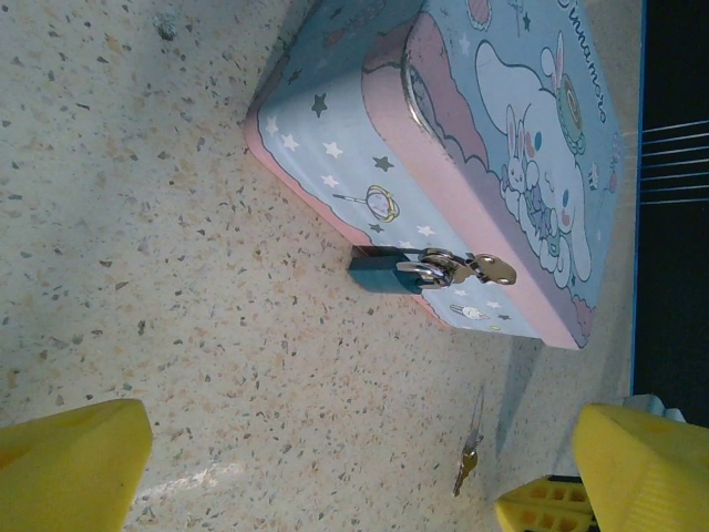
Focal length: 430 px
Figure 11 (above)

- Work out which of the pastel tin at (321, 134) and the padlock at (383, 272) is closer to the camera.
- The pastel tin is closer.
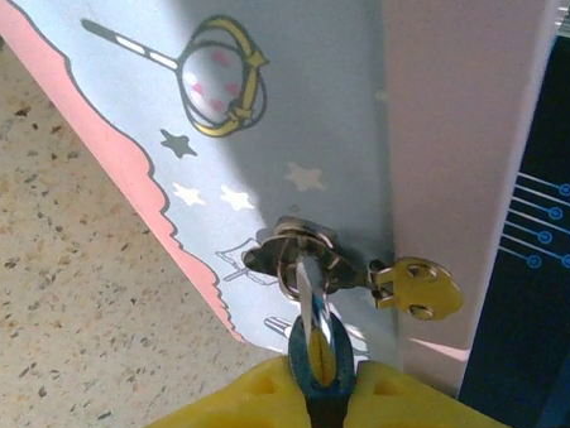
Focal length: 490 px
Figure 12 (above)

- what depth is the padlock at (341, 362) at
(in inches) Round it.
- The depth is 3 inches.
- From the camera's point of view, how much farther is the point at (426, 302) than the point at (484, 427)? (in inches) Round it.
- 1 inch more distance.
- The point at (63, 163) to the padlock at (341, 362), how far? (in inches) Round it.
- That's roughly 3 inches.
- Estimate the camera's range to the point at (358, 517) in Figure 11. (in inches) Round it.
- Around 8 inches.
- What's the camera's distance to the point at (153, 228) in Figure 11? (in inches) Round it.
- Approximately 5 inches.
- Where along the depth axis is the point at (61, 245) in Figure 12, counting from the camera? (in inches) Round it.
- 5 inches from the camera.
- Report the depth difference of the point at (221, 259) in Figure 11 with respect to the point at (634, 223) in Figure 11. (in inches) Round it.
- Roughly -17 inches.
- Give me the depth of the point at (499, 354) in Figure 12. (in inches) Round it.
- It's about 24 inches away.
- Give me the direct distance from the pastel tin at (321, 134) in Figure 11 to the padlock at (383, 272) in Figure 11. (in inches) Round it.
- ~3 inches
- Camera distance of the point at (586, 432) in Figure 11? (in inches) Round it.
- The depth is 3 inches.
